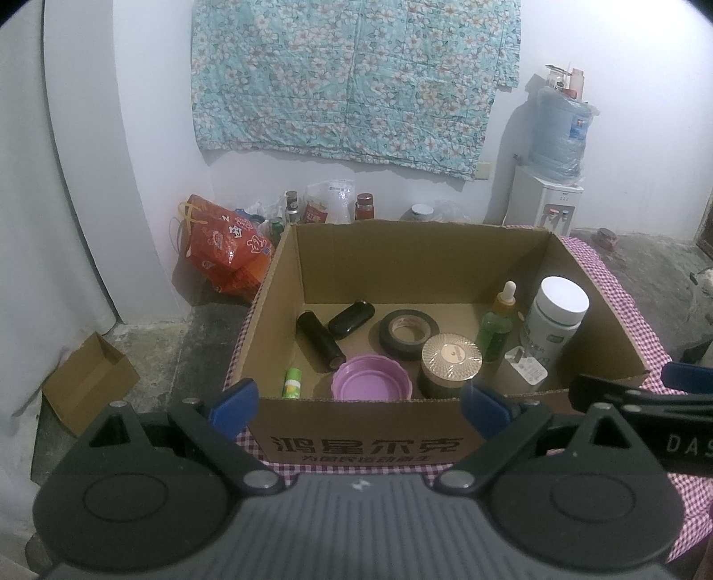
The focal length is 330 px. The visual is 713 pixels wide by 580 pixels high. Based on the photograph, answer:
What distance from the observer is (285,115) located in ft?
3.969

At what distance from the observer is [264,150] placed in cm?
132.1

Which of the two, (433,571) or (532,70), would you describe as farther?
(532,70)

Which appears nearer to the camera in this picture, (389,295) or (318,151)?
(389,295)

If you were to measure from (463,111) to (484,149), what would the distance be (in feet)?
0.704

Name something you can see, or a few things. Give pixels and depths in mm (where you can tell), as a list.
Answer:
- black case (351,319): 381 mm
- white plug adapter (524,372): 211 mm
- white-capped bottle (555,319): 194 mm
- black tape roll (408,333)
- black tube (321,341)
- small empty carton (89,383)

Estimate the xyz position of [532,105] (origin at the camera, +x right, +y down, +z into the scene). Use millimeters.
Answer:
(807, -941, 1171)

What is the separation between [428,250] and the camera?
15.71 inches

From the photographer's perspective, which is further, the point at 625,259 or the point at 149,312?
the point at 625,259

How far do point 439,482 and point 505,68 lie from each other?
1601 mm

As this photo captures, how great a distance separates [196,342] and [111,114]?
788mm

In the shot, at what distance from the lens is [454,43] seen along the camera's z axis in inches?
39.47

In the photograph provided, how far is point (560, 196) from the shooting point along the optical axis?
4.082 ft

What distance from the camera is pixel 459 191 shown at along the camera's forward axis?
149.2 cm

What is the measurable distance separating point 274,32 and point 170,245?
0.953 meters

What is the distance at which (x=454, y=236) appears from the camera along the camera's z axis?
385 mm

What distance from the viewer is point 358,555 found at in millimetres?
42

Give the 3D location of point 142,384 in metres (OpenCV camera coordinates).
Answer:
(-0.666, 0.238, 0.838)
